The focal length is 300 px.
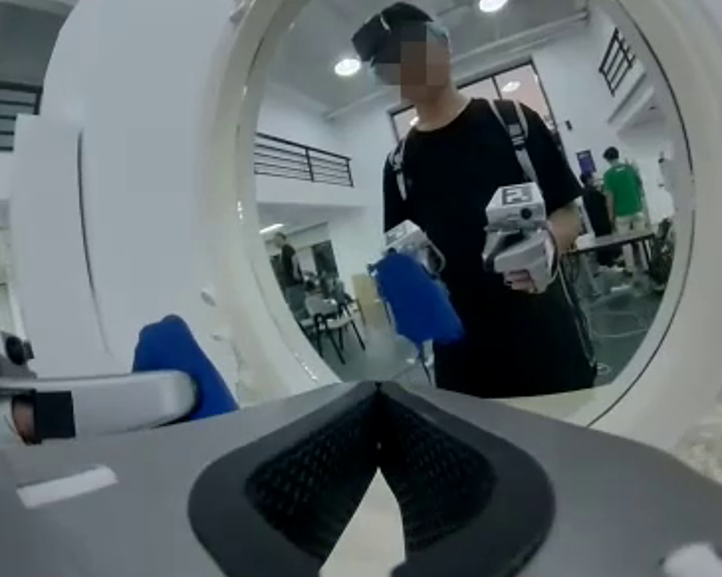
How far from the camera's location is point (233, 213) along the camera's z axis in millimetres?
369

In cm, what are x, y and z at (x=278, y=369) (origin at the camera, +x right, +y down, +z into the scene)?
(-10.2, 10.2, 37.3)

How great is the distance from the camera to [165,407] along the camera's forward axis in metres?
0.127

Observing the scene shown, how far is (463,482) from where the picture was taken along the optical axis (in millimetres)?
71

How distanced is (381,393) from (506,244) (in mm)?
395

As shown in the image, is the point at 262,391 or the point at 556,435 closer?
the point at 556,435

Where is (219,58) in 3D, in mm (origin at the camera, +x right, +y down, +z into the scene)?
(-190, -286, 297)

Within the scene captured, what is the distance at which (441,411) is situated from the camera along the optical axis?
8.9 cm

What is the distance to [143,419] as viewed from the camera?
12.1 cm

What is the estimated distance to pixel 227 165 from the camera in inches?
13.88

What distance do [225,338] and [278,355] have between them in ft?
0.301

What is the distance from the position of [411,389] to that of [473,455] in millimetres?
40

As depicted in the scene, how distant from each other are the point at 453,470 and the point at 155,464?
0.234 ft

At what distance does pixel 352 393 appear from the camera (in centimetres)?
10.4

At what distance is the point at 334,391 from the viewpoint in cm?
10.5

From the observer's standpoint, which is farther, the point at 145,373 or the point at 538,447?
the point at 145,373

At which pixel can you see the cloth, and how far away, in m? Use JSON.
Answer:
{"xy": [185, 365], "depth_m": 0.148}

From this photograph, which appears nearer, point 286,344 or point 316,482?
point 316,482
